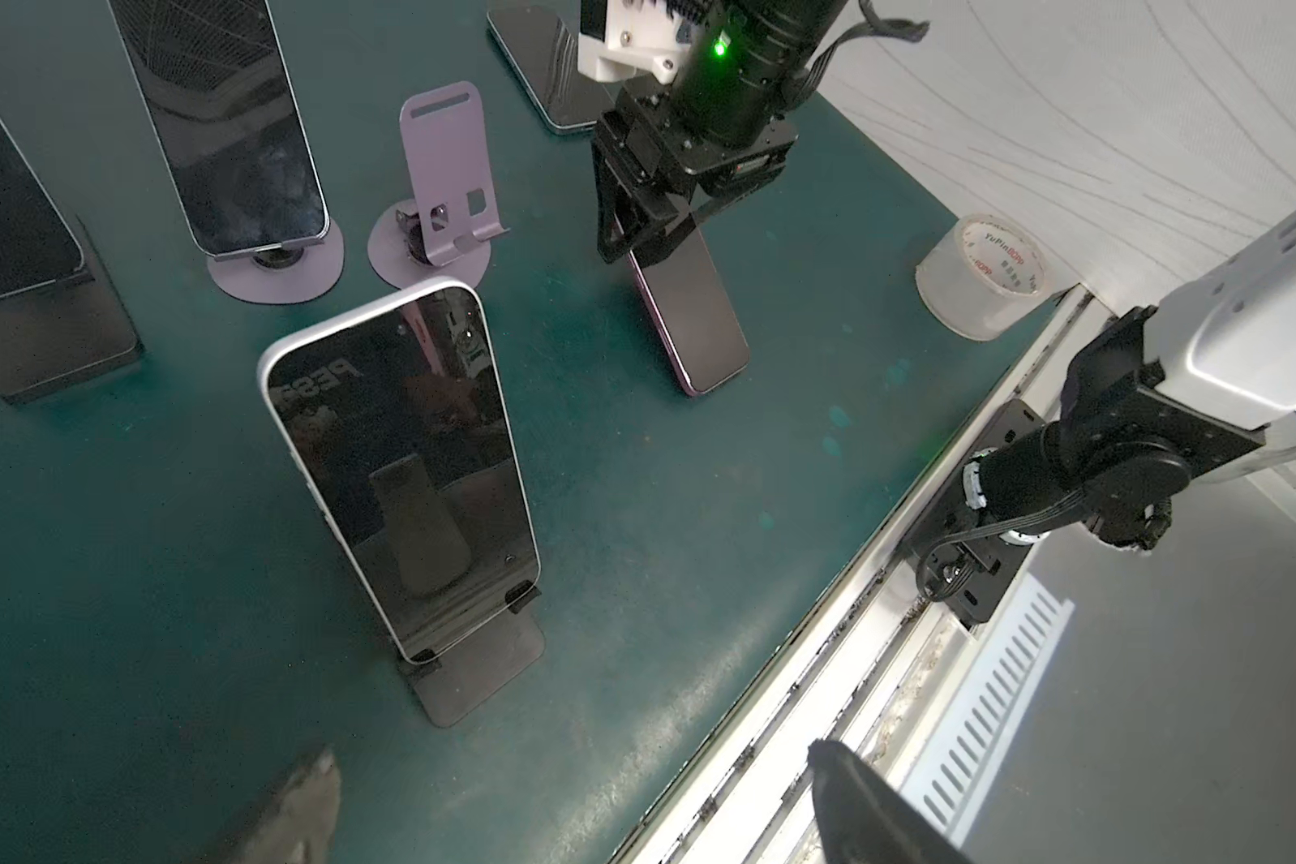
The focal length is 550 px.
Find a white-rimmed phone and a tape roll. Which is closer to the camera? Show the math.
White-rimmed phone: pixel (379, 383), depth ≈ 17.2 cm
Tape roll: pixel (984, 278), depth ≈ 44.6 cm
Depths: 17.2 < 44.6
Closer: white-rimmed phone
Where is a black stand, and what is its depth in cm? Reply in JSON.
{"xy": [54, 336], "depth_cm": 30.5}
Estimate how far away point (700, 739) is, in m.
0.31
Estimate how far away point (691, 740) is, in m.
0.30
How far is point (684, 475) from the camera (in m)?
0.37
